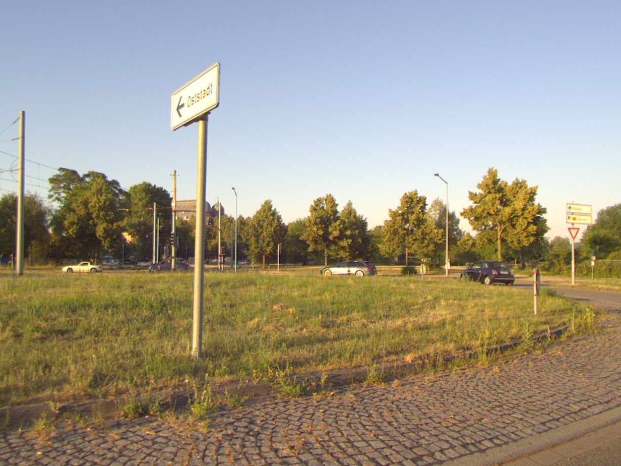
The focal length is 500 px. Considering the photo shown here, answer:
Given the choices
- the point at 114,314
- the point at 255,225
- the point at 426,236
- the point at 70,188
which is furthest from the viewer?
the point at 255,225

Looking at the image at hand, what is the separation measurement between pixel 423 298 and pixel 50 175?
6668 cm

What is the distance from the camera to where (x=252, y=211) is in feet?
243

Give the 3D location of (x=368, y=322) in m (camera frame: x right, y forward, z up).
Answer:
(0.98, 8.68, -1.47)

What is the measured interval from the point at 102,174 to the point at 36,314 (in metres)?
65.5

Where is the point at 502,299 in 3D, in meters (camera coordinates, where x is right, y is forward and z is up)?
(4.78, 13.10, -1.62)

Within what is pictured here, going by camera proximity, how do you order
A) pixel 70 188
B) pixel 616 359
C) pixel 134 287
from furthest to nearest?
pixel 70 188
pixel 134 287
pixel 616 359

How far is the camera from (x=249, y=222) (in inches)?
2833

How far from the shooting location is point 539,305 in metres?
12.2

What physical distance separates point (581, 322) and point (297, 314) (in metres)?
5.68

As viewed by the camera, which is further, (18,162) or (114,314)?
(18,162)

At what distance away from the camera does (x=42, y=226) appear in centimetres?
7390

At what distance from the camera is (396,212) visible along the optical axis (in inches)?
2162

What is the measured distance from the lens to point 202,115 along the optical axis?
5.67 meters

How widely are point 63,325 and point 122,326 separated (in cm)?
86

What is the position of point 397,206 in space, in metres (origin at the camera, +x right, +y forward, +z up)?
(10.09, 60.43, 3.00)

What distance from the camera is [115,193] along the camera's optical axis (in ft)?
226

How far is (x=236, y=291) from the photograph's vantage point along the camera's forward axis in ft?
43.5

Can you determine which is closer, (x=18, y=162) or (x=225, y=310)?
(x=225, y=310)

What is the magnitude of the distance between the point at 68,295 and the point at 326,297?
5817mm

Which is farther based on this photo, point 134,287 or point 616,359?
point 134,287

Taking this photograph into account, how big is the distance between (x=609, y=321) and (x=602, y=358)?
4.52 m

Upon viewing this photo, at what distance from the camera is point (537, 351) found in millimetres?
7324
